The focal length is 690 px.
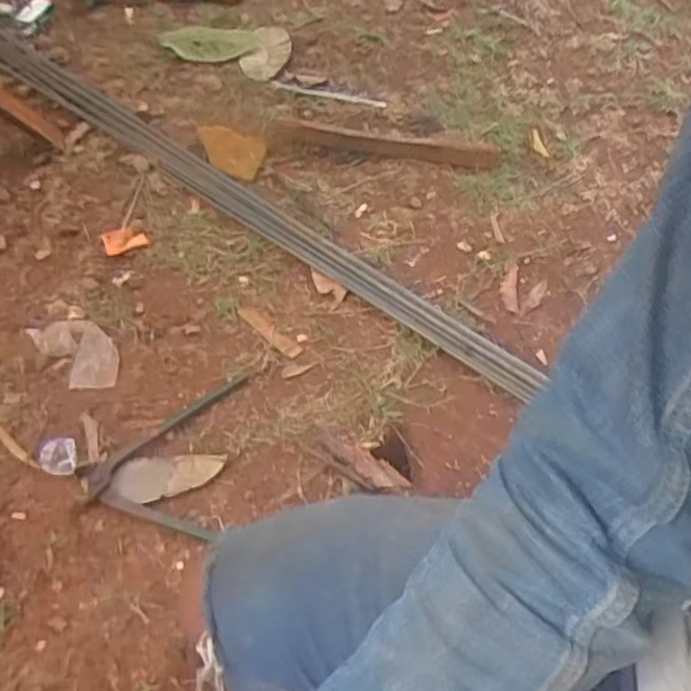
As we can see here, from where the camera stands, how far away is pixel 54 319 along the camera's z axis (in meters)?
0.989

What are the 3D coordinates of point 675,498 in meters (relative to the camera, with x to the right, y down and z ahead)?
(0.122, 0.057, 0.256)

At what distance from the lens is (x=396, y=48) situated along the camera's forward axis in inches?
54.44

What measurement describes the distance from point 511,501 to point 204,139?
3.653 feet

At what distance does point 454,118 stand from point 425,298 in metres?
0.432

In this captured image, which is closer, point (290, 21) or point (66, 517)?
point (66, 517)

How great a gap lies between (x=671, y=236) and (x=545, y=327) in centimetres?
67.3

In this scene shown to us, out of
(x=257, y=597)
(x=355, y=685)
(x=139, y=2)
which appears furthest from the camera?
(x=139, y=2)

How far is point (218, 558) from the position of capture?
23.46 inches

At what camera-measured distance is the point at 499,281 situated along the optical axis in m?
0.965

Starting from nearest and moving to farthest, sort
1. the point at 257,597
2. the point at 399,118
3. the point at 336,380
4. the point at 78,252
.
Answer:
the point at 257,597 < the point at 336,380 < the point at 78,252 < the point at 399,118

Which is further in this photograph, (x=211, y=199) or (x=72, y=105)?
(x=72, y=105)

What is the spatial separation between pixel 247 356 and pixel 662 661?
2.193 feet

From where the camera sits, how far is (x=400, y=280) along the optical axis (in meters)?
0.976

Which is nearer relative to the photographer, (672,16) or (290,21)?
(672,16)

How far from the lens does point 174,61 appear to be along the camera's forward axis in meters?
1.627

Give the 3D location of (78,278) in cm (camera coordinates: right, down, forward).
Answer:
(-40.3, -10.2, 104.5)

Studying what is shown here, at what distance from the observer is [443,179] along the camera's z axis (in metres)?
1.105

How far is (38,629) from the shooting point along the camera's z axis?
70.5 cm

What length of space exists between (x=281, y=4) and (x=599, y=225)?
44.34 inches

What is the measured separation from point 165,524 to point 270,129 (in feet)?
2.484

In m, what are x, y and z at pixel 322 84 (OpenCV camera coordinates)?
(-0.046, -0.515, 1.363)

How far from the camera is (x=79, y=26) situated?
1975 millimetres
